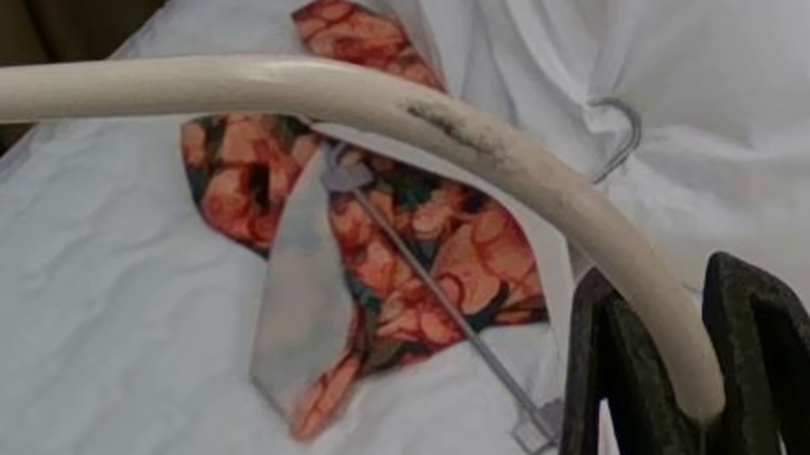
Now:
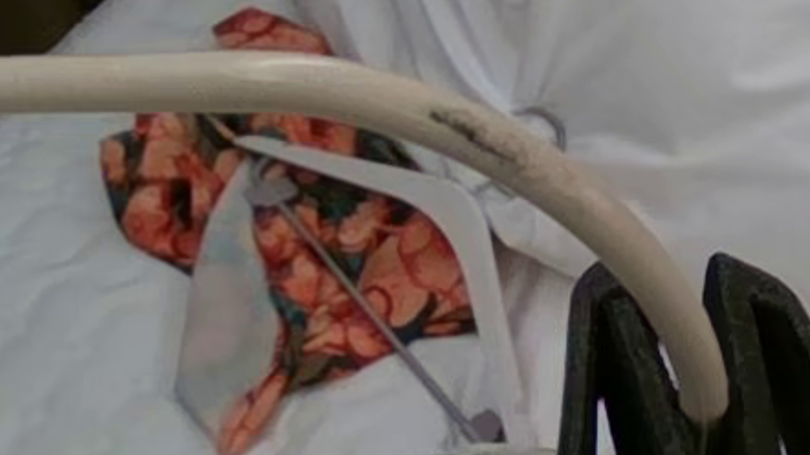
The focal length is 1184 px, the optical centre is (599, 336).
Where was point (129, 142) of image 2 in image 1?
[209, 126]
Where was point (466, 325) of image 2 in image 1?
[538, 314]
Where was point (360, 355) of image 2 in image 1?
[432, 341]
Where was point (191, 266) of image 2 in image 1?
[268, 250]
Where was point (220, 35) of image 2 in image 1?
[299, 22]
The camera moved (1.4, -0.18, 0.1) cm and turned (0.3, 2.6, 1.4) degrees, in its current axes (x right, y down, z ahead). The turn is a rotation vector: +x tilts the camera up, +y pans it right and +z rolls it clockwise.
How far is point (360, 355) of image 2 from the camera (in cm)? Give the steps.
Same point in image 1: (432, 341)
Lens distortion: small
Corrected for the turn = (432, 341) rotated by (-0.3, -2.6, -1.4) degrees = (377, 352)
Parallax in x = 377 - 360 = 17 px
Pixels from centre = 377 - 599 = -222 px
Depth = (focal length × move right - pixels from centre × move ahead) / parallax = (1184 × 1.4 - (-222) × 0.1) / 17 = (1657.6 - (-22.2)) / 17 = 1679.8 / 17 = 98.8 cm
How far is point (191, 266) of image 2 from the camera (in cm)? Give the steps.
Same point in image 1: (268, 250)
Lens distortion: small
Corrected for the turn = (268, 250) rotated by (-0.3, -2.6, -1.4) degrees = (207, 264)
Parallax in x = 207 - 191 = 16 px
Pixels from centre = 207 - 599 = -392 px
Depth = (focal length × move right - pixels from centre × move ahead) / parallax = (1184 × 1.4 - (-392) × 0.1) / 16 = (1657.6 - (-39.2)) / 16 = 1696.8 / 16 = 106.0 cm
